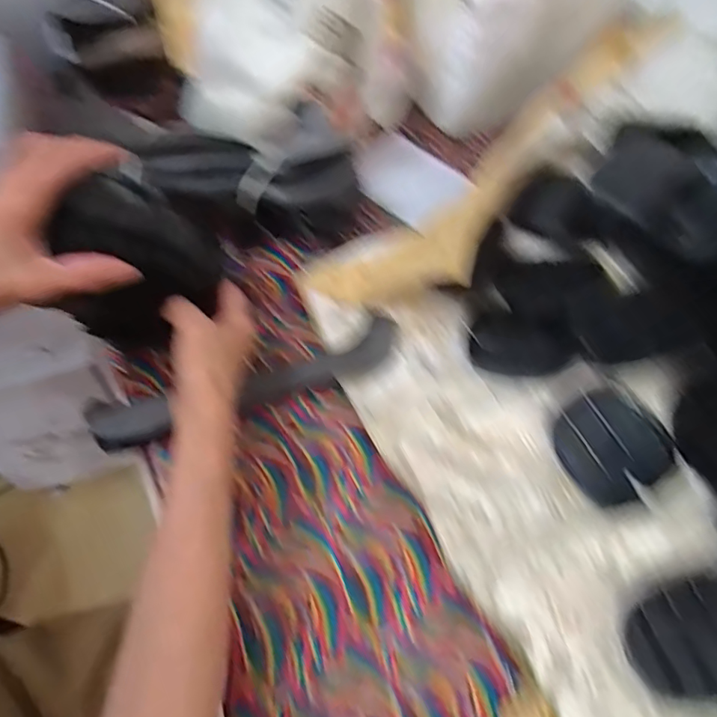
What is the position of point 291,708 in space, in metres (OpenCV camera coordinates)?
(-0.045, 0.238, 0.349)

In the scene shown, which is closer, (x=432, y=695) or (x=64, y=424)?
(x=432, y=695)

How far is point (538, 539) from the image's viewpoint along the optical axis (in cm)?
41.2

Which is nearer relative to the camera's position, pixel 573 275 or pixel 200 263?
pixel 200 263

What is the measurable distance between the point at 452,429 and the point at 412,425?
3.8cm

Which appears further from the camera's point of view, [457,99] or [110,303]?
[457,99]

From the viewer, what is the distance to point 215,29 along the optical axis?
0.58m

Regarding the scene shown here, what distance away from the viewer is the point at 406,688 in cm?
35.9

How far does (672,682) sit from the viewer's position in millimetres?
372

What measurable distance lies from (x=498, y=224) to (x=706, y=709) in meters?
0.46

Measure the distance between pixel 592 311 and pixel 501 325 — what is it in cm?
9.0

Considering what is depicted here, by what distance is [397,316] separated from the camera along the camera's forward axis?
52.7 cm

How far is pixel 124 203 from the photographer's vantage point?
383 mm

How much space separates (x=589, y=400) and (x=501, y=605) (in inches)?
8.20

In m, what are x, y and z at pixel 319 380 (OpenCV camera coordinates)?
(-0.037, 0.021, 0.478)

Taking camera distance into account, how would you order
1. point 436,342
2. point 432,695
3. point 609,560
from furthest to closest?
point 436,342 > point 609,560 > point 432,695

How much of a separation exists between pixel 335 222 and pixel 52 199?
29.9cm

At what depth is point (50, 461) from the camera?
96.6cm

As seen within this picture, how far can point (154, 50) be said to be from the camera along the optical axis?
0.72 meters

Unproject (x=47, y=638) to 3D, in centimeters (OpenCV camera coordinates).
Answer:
(-27.3, 24.6, 45.1)

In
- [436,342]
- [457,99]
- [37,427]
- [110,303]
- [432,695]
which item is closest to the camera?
[432,695]

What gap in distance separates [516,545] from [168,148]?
49.0 cm

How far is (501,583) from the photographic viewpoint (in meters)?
0.38
